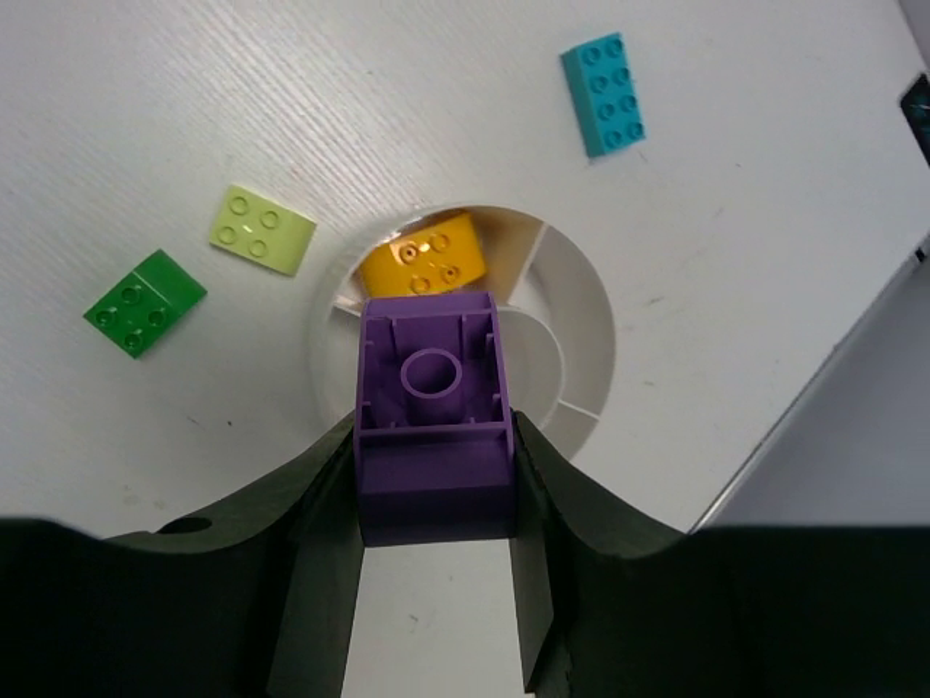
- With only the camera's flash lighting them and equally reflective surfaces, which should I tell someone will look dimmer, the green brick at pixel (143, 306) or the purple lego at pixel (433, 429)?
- the green brick
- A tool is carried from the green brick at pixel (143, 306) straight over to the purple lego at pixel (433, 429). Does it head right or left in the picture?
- right
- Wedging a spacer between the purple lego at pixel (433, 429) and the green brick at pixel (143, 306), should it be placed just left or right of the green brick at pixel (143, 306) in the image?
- right
